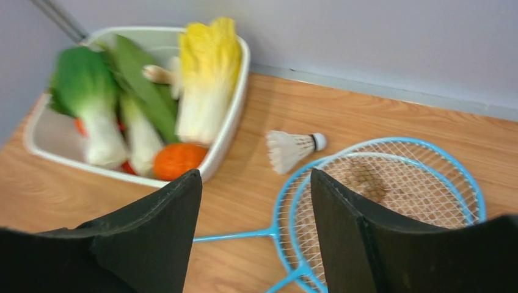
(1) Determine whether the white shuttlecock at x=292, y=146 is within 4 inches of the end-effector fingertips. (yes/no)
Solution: No.
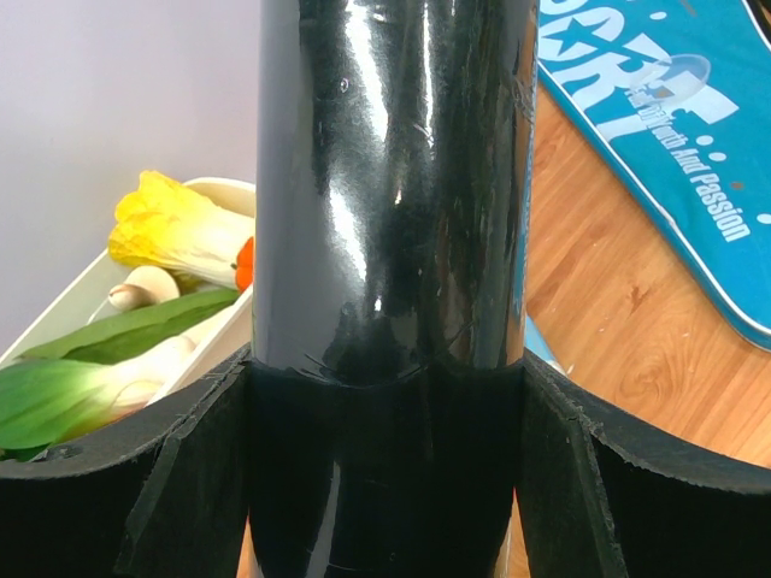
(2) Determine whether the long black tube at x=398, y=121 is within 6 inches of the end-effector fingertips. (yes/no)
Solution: Yes.
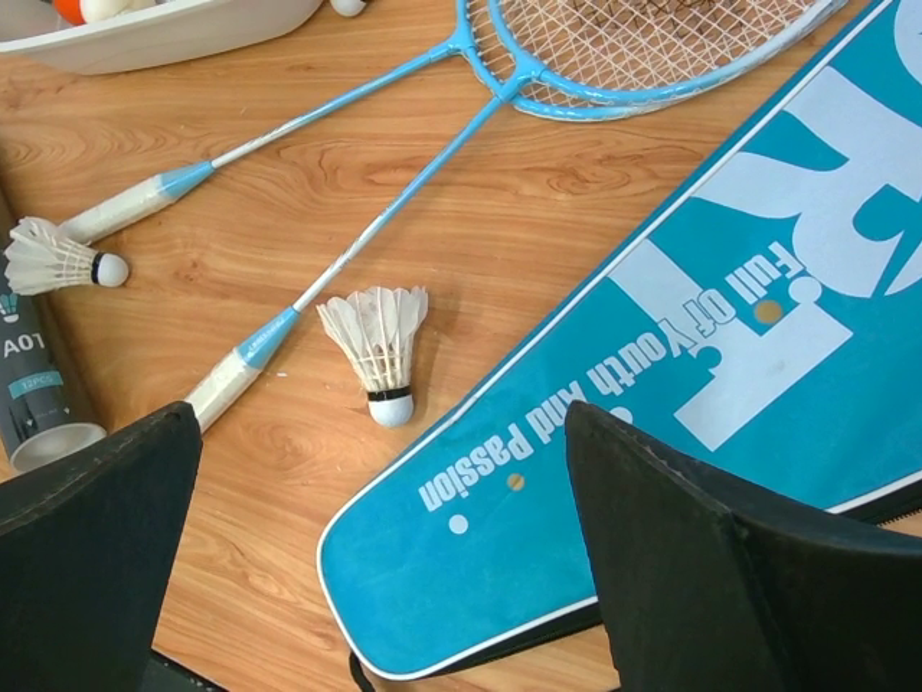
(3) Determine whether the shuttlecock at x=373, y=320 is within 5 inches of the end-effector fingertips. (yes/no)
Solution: No.
